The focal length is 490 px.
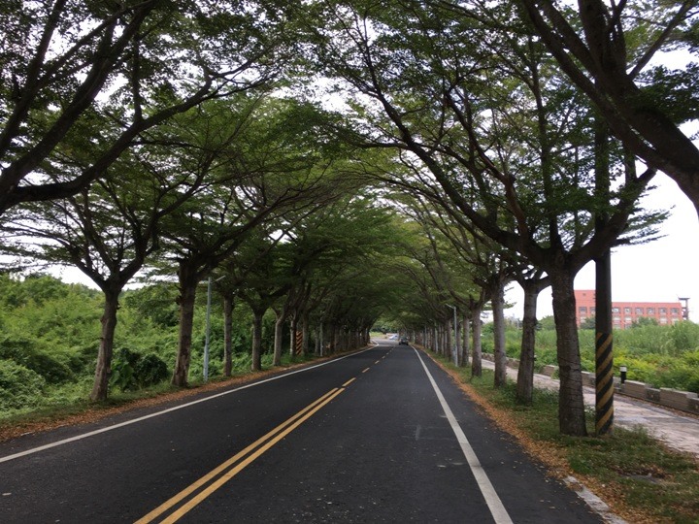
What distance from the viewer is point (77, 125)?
1046cm

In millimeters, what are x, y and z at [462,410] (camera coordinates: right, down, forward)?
(2867, 3777, 12492)

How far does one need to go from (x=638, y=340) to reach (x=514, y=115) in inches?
886

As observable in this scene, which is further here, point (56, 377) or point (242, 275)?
point (56, 377)

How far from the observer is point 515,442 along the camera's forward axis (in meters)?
8.76

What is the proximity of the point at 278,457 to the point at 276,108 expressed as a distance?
1141 centimetres

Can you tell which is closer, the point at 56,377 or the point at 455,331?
the point at 56,377

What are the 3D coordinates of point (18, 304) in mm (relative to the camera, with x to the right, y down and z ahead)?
(-25004, 3194, 37281)

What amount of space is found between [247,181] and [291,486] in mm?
13845

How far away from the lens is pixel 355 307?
5506 centimetres

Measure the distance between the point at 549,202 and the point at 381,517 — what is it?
20.6 ft

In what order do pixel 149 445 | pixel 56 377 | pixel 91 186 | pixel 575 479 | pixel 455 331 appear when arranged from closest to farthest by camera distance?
pixel 575 479
pixel 149 445
pixel 91 186
pixel 56 377
pixel 455 331

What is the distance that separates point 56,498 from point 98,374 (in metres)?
9.00

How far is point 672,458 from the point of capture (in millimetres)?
7641

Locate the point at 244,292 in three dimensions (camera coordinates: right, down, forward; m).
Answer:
(-4.96, 1.44, 23.19)

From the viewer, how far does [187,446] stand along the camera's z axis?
768 cm

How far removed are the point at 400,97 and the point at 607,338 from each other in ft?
22.5

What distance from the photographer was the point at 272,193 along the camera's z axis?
19531 millimetres

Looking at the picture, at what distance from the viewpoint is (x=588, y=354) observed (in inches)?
1104

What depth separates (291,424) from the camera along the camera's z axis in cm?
970

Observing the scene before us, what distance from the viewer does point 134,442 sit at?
8.00 meters

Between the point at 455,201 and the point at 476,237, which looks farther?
the point at 476,237

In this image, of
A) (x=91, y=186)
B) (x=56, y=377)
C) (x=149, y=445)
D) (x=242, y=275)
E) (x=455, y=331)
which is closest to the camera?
(x=149, y=445)
